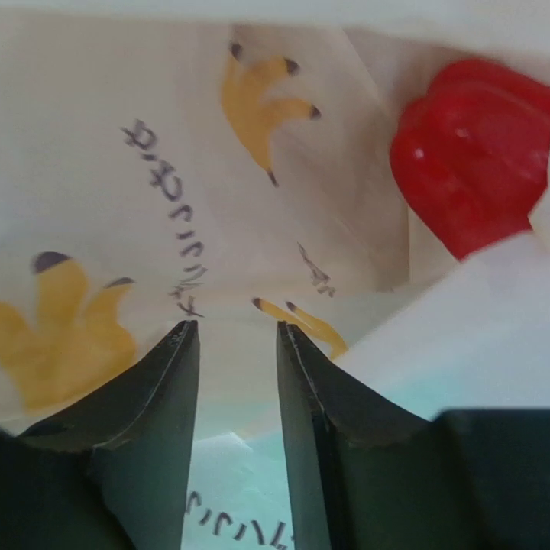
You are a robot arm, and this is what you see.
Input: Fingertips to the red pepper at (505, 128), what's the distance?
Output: roughly 13.9 centimetres
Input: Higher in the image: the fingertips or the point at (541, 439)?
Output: the fingertips
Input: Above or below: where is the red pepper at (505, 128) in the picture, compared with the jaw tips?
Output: above
